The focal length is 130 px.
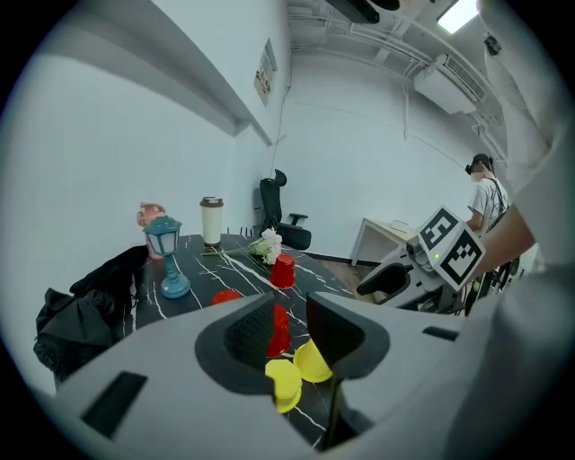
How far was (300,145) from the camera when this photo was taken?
155.7 centimetres

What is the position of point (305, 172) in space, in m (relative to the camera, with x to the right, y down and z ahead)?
(0.188, -0.689, 1.651)

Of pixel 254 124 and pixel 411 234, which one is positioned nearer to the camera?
pixel 254 124

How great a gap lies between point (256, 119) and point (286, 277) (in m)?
1.139

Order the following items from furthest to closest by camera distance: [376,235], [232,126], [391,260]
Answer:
1. [376,235]
2. [232,126]
3. [391,260]

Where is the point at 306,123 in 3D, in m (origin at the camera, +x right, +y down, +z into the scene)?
(0.210, -1.314, 1.469)

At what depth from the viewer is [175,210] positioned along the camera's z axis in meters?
0.559

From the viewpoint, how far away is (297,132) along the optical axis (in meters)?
1.509

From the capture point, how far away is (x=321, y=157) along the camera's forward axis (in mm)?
1585

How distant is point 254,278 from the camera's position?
378 mm

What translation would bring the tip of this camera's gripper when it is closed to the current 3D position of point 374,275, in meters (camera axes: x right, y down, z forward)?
(0.148, 0.037, 0.111)

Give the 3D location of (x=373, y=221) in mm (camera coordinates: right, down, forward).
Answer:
(1078, -72, 1603)

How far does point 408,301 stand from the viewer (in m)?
0.130

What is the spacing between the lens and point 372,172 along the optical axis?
157.9 cm

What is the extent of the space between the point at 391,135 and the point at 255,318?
235.7 centimetres

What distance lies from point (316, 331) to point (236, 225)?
1.190 m

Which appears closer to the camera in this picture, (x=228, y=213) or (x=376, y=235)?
(x=228, y=213)

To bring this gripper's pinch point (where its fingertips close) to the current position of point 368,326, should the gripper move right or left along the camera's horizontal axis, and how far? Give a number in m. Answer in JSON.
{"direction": "right", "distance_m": 0.030}

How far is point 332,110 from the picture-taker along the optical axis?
1392 millimetres

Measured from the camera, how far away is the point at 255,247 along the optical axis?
48.2 centimetres

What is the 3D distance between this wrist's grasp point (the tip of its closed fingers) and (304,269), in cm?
36.6

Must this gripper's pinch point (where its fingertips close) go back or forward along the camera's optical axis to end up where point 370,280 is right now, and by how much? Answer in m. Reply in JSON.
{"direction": "forward", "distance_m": 0.107}

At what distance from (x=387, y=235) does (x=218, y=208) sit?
1495mm

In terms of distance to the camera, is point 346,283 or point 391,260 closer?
point 391,260

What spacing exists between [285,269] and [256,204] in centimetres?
130.3

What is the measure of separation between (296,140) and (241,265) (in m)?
1.669

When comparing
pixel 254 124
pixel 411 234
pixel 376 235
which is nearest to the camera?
pixel 254 124
